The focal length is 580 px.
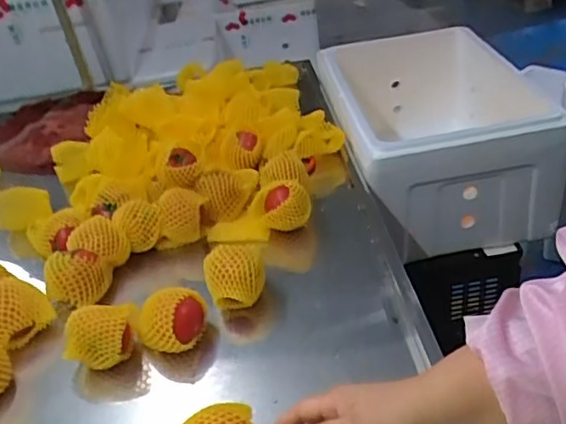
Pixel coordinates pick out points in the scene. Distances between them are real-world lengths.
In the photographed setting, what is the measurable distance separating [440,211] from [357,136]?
0.193 meters

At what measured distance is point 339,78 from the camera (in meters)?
1.126

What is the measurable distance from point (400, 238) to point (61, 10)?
83.4 cm

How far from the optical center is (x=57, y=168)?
104.9cm

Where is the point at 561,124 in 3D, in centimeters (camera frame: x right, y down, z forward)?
(44.6, -14.1, 91.3)

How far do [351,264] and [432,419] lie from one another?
0.371 m

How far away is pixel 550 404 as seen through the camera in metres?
0.407

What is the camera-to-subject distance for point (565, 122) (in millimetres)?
913

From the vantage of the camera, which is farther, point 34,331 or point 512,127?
point 512,127

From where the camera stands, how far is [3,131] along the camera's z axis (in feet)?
4.021

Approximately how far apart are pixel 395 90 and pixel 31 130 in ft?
2.488

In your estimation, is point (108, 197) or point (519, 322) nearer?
point (519, 322)

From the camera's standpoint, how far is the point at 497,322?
1.437 ft

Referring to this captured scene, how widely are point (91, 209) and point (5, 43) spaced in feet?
2.365

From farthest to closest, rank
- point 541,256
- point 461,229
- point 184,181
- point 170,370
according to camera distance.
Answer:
point 541,256
point 461,229
point 184,181
point 170,370

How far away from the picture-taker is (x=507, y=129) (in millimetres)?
907

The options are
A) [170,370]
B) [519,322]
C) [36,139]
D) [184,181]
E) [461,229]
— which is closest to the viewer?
[519,322]

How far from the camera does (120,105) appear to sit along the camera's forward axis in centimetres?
100.3

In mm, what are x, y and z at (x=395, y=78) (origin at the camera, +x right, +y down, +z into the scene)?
(238, -282, 1220)

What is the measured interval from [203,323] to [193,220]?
0.180 m

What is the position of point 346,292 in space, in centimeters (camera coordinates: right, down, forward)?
(8.5, 10.8, 77.9)

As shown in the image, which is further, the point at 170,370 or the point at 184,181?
the point at 184,181

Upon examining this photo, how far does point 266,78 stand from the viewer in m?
1.236
